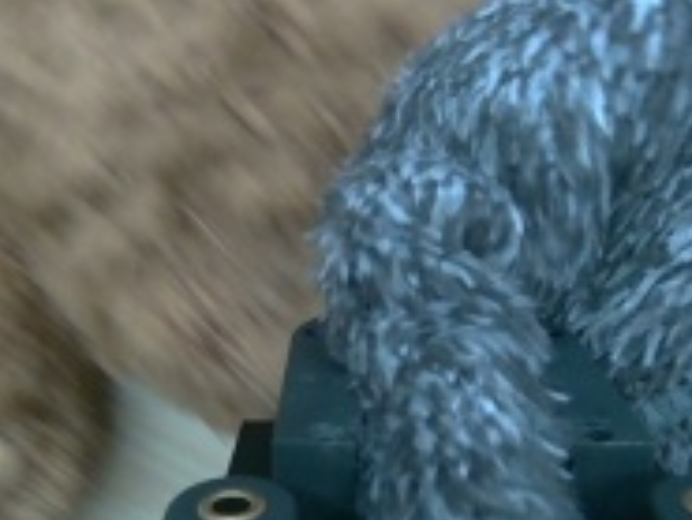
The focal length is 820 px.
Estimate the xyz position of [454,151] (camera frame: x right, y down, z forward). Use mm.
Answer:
(12, -12, 93)

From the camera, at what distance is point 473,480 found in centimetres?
6.8

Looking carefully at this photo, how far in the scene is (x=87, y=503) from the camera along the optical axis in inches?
6.86

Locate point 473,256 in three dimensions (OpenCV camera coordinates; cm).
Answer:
(1.4, 0.0, 9.0)

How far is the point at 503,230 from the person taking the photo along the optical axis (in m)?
0.09

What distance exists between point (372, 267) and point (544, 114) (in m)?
0.03

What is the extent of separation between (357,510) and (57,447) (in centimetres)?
10.7

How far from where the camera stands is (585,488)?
0.245 ft

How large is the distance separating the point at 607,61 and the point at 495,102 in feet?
0.04

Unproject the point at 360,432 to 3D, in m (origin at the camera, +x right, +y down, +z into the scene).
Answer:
(0.001, 0.017, 0.078)

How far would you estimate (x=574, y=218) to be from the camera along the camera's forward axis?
92 millimetres

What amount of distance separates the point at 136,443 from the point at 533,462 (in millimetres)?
130

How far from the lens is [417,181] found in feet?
0.30

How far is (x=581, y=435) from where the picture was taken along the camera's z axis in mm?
76

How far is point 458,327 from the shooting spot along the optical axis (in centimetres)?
8.2

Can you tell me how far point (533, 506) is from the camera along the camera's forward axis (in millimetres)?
67

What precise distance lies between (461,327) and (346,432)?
0.02m
